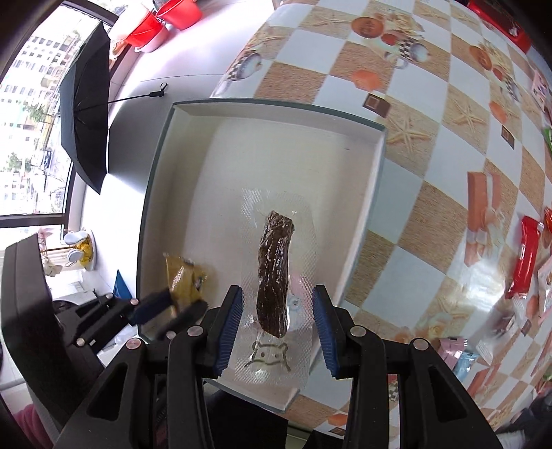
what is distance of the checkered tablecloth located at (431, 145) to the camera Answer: 144mm
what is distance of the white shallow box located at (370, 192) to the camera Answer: 142mm
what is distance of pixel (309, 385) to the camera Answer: 193mm
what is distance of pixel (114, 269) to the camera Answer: 1085mm
